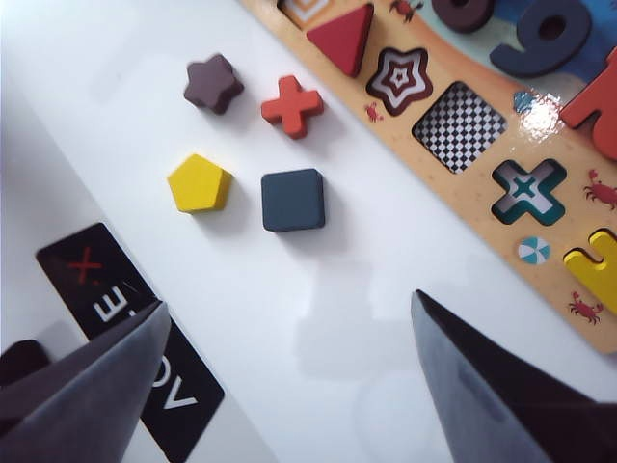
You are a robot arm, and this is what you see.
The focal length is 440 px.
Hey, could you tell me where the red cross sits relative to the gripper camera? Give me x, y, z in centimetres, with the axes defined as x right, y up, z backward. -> (-1.3, 7.3, -25.9)
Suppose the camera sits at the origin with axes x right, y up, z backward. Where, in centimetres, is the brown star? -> (-6.2, 9.0, -27.3)
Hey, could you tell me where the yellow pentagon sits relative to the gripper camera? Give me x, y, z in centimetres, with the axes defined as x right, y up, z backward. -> (-6.9, 2.9, -26.7)
